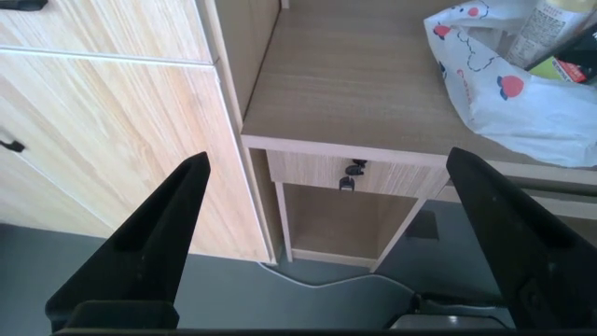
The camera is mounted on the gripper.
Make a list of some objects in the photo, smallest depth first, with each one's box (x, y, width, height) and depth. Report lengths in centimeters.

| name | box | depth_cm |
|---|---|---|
| white plastic bag | [424, 0, 173, 167] | 36.3 |
| wooden cabinet | [0, 0, 281, 263] | 41.9 |
| wooden cabinet | [242, 0, 355, 270] | 44.4 |

